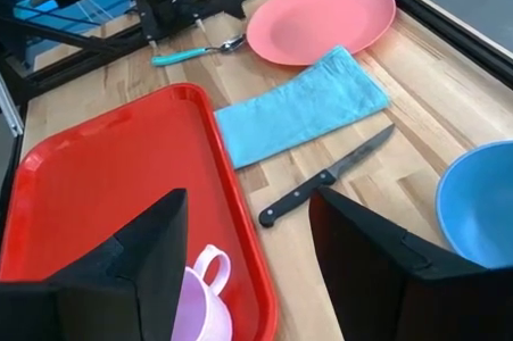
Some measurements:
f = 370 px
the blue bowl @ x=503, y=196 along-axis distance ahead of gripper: 219 mm.
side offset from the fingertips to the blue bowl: 273 mm to the right.
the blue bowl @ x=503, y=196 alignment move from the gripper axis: 273 mm to the right / 122 mm down.
